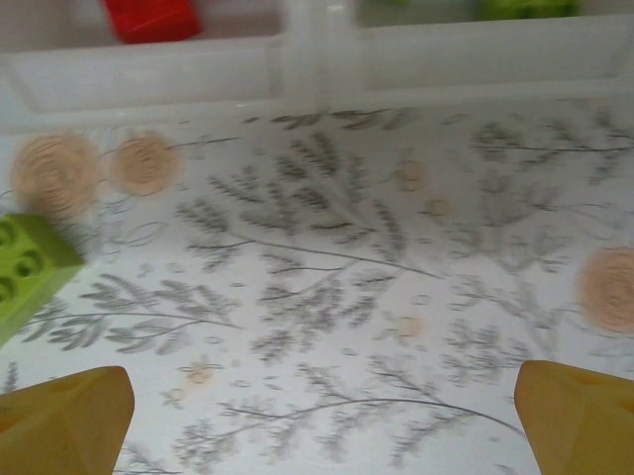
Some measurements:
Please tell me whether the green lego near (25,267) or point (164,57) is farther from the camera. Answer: green lego near (25,267)
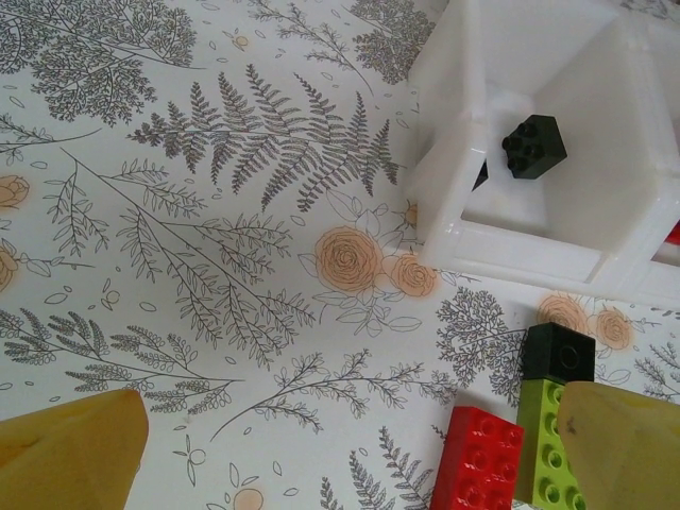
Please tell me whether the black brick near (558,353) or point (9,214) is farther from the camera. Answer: black brick near (558,353)
